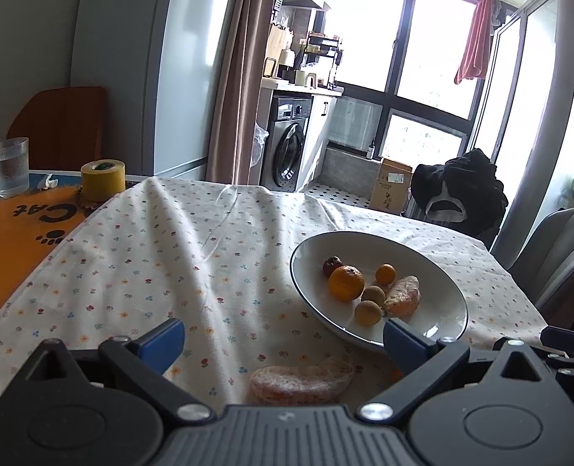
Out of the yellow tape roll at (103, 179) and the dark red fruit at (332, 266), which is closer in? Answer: dark red fruit
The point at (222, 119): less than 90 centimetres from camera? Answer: no
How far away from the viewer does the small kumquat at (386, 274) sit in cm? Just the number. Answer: 36.2
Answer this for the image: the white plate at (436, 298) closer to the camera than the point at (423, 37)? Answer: yes
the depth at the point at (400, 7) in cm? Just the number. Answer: 212.9
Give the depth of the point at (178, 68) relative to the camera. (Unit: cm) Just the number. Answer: 87.9
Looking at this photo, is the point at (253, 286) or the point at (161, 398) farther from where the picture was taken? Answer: point at (253, 286)
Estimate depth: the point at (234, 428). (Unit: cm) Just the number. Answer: 5.2
